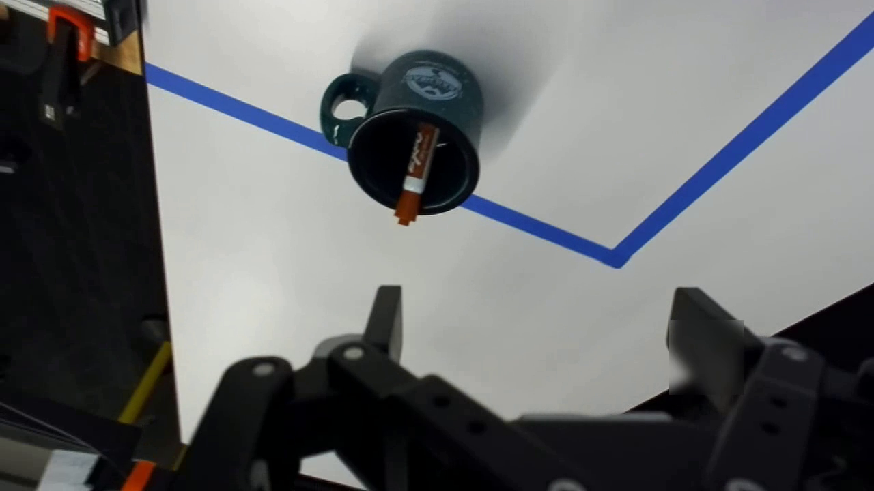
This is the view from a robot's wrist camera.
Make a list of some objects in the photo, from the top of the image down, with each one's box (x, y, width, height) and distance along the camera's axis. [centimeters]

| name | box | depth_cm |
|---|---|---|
| dark green mug | [320, 50, 163, 165] | 36.2 |
| orange marker | [395, 123, 44, 103] | 39.7 |

